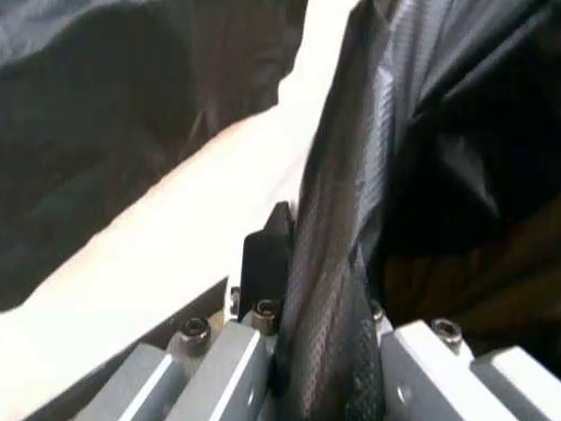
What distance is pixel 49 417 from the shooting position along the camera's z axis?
0.462 meters

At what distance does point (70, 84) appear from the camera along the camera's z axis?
0.645 ft

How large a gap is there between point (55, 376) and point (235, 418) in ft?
1.561

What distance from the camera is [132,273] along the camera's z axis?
0.431 m

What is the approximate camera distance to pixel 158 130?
0.886 feet

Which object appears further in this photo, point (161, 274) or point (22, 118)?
point (161, 274)

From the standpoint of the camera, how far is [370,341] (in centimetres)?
8.7

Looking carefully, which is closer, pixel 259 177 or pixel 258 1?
pixel 258 1

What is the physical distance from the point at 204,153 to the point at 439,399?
367 mm

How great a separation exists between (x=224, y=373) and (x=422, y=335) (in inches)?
1.79

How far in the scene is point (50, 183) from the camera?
0.209 metres

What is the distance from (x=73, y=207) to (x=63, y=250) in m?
0.027

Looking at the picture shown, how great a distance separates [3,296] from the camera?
0.696 feet

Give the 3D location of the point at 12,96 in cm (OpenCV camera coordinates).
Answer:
(-13.7, -4.4, 17.3)

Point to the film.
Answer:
[337, 289]

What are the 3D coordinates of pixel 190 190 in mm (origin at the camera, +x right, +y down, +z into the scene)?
(-110, -18, 423)

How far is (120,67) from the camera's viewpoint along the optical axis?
219mm
